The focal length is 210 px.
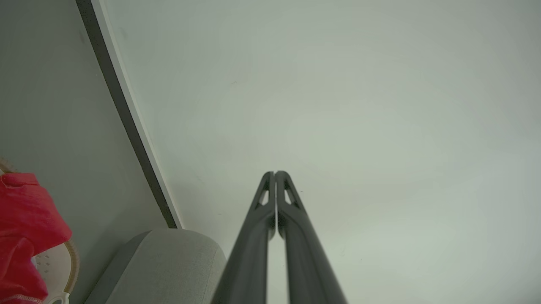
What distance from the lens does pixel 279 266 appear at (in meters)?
1.060

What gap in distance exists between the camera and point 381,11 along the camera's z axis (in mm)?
425
